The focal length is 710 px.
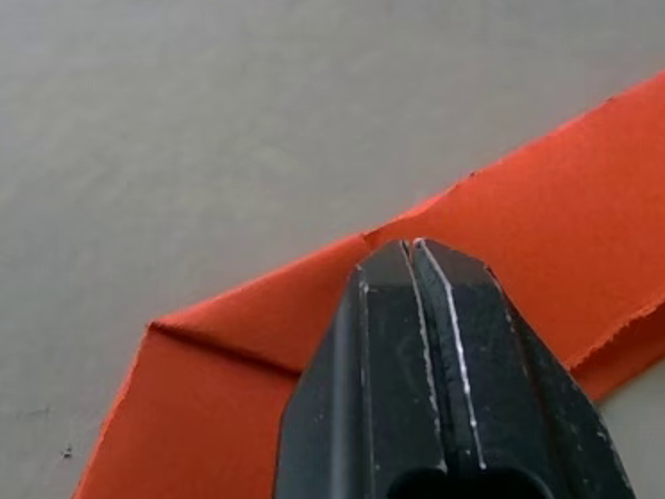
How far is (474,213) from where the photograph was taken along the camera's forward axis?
110mm

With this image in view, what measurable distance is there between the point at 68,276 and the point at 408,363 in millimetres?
60

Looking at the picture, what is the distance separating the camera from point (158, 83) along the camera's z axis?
0.398 ft

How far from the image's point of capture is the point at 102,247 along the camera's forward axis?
0.11 m

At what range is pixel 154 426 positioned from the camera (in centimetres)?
9.0

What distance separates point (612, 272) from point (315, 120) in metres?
0.05

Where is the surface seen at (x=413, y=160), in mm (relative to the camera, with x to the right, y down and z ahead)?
(14, -15, 117)

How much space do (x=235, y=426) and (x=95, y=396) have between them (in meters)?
0.02

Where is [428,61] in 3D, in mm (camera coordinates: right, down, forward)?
(17, -34, 127)

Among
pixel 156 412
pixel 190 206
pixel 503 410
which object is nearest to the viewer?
pixel 503 410

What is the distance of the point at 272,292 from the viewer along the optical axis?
100mm

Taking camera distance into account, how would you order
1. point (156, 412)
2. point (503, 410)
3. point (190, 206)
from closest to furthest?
point (503, 410), point (156, 412), point (190, 206)

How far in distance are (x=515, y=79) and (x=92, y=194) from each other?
0.08 meters

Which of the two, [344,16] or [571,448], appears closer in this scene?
[571,448]

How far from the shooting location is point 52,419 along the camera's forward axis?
3.77 inches

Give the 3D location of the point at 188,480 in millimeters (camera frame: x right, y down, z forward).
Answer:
(-17, 28, 87)

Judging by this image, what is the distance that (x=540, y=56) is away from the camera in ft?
0.42

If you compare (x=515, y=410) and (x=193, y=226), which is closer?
(x=515, y=410)

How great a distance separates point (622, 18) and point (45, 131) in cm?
10.8

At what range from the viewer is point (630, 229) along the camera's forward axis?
10.9 cm

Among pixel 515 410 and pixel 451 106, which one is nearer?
pixel 515 410

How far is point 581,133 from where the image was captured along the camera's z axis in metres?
0.12

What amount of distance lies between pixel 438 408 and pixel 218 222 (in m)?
0.06
